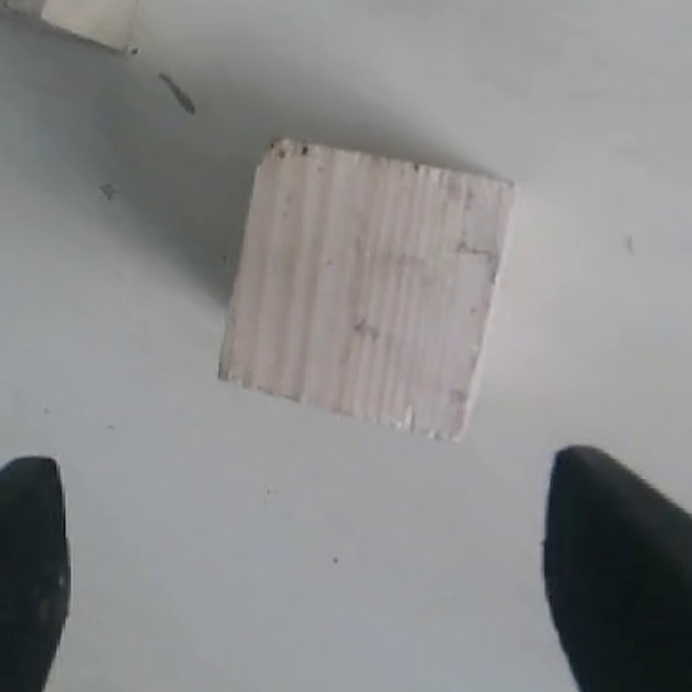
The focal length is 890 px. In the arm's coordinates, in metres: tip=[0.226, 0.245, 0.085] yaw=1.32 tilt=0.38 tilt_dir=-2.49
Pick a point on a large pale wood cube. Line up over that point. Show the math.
Large pale wood cube: pixel (361, 305)
Spot straight below the gripper: (383, 415)
Offset right in the image ≈ -0.005 m
Offset up in the image ≈ 0.020 m
Image right, in the arm's axes = (cos(yaw), sin(yaw)) = (cos(1.32), sin(1.32)) = (0.248, 0.969)
Image up, in the arm's axes = (-sin(yaw), cos(yaw)) = (-0.969, 0.248)
Move = offset right · image right + offset up · image up = -0.005 · (0.248, 0.969) + 0.020 · (-0.969, 0.248) = (-0.021, 0.000) m
New position = tip + move = (0.226, 0.245) + (-0.021, 0.000) = (0.205, 0.245) m
Distance to move = √((-0.021)² + 0.000²) = 0.021 m
Lined up before the move (within 0.02 m)? 0.021 ≥ 0.02, so no
